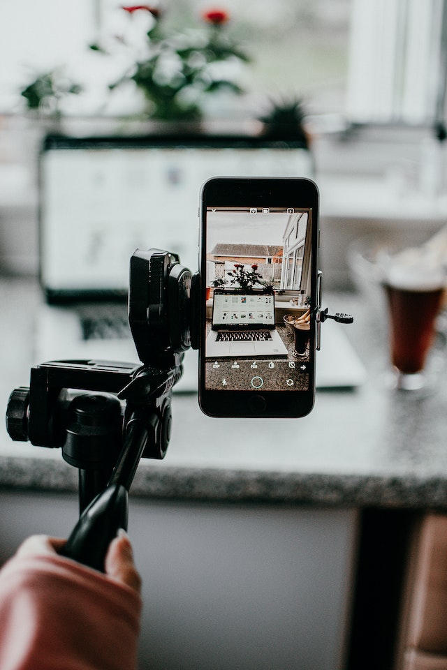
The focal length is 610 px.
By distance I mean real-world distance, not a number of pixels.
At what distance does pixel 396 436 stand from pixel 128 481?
1.46ft

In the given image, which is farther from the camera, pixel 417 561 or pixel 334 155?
pixel 334 155

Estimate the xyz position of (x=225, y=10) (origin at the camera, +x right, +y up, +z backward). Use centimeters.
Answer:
(0, 60, -113)

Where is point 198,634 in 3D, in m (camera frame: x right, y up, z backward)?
(-0.03, -0.33, -0.67)

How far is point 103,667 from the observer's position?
0.24 metres

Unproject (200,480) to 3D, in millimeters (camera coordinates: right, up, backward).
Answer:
(-23, -146, -607)

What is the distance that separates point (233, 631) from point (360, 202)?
32.7 inches

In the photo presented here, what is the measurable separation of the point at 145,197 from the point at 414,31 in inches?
28.6

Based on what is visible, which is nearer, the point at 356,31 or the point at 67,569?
the point at 67,569

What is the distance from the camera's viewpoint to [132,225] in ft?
3.26

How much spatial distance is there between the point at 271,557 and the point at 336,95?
1041 millimetres

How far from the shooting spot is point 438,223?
45.6 inches

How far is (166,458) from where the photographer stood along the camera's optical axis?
609mm

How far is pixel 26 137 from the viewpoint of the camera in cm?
109

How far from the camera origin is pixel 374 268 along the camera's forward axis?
0.92 meters

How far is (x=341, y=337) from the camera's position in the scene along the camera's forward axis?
0.90m

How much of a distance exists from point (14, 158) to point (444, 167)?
0.85 metres

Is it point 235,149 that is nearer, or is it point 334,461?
point 334,461

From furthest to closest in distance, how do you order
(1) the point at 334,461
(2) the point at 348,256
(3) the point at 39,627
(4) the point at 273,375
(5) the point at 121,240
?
(2) the point at 348,256
(5) the point at 121,240
(1) the point at 334,461
(4) the point at 273,375
(3) the point at 39,627

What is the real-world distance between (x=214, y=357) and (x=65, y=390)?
110 millimetres

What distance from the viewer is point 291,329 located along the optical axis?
39 centimetres

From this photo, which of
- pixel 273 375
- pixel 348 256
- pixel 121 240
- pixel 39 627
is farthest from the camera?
pixel 348 256

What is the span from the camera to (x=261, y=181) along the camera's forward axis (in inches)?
15.8
